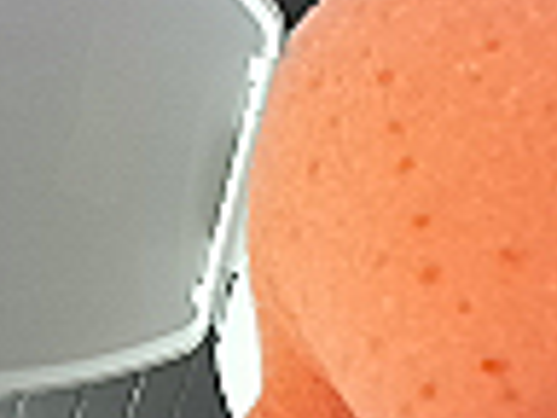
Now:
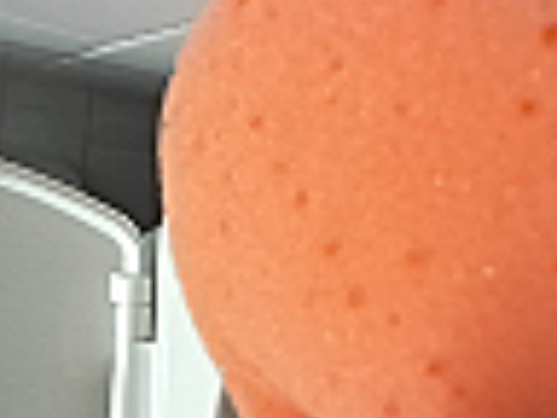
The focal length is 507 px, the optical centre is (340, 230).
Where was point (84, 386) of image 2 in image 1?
[213, 140]
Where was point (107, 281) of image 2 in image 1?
[246, 63]
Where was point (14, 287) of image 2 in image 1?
[180, 43]
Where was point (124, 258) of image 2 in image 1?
[265, 43]
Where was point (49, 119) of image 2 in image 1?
out of view
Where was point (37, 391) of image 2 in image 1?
[180, 134]
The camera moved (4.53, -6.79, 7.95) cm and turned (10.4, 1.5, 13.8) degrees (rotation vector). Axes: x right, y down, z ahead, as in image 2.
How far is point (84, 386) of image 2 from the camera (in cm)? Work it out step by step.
In image 1: (213, 140)
Lens distortion: small
Without the rotation = (213, 140) rotated by (-10.4, -1.5, -13.8) degrees = (193, 266)
Shift in y = 266 − 386 = -120 px
Pixels from centre = 266 − 230 = 36 px
Depth = (focal length × move down − pixels from centre × move ahead) / shift = (507 × (-6.79) − 36 × 7.95) / (-120) = (-3442.53 − 286.2) / (-120) = -3728.73 / (-120) = 31.1 cm
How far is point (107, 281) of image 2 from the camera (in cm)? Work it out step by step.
In image 1: (246, 63)
Lens distortion: small
Without the rotation = (246, 63) rotated by (-10.4, -1.5, -13.8) degrees = (211, 186)
Shift in x = 211 − 107 = 104 px
Pixels from centre = 211 − 340 = -129 px
Depth = (focal length × move right − pixels from centre × move ahead) / shift = (507 × 4.53 − (-129) × 7.95) / 104 = (2296.71 − (-1025.55)) / 104 = 3322.26 / 104 = 31.9 cm
